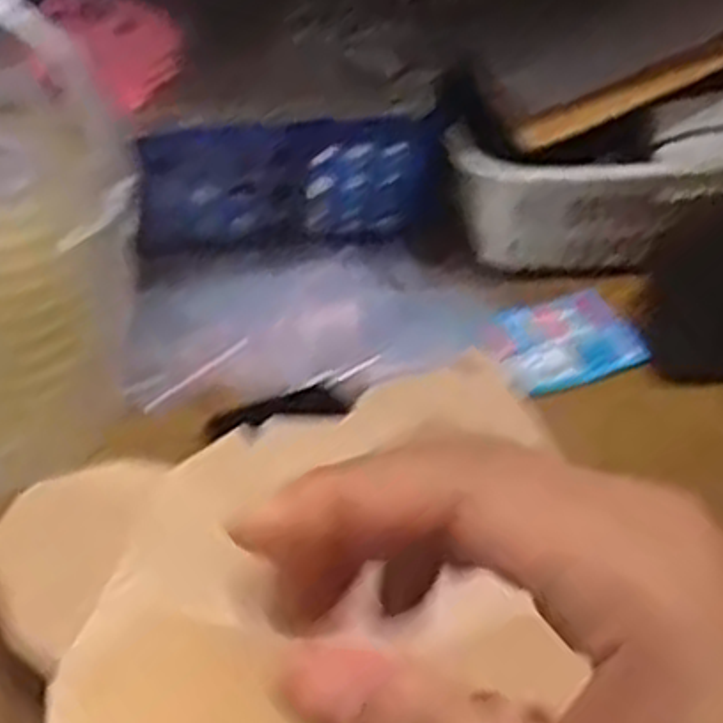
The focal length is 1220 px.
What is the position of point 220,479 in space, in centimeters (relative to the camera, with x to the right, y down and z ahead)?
(-6.1, 5.2, 53.2)

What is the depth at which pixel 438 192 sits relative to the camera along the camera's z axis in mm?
746

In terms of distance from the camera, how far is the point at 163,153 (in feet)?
2.416

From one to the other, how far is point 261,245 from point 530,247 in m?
0.168

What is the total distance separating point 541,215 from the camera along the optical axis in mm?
722

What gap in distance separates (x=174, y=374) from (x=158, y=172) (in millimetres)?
159

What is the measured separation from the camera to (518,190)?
71.7 cm

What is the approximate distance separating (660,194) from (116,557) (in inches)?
15.19

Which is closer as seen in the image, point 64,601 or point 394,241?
point 64,601

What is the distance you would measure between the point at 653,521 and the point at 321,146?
1.801 feet

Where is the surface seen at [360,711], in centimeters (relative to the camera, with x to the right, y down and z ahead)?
(0.0, 6.7, 22.9)

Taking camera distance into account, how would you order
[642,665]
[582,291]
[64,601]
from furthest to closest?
1. [582,291]
2. [64,601]
3. [642,665]

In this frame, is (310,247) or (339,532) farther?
(310,247)

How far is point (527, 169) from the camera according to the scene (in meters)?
0.719

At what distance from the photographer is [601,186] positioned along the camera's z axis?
2.338ft

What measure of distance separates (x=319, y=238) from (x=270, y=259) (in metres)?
0.034

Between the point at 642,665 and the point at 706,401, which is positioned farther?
the point at 706,401

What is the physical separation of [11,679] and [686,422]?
1.180 ft

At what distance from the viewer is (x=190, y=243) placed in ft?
2.498

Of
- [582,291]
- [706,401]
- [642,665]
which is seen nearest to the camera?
[642,665]

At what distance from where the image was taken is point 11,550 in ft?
1.573

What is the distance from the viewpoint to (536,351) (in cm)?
68.9

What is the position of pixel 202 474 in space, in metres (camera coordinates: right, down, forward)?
(-0.069, 0.049, 0.528)
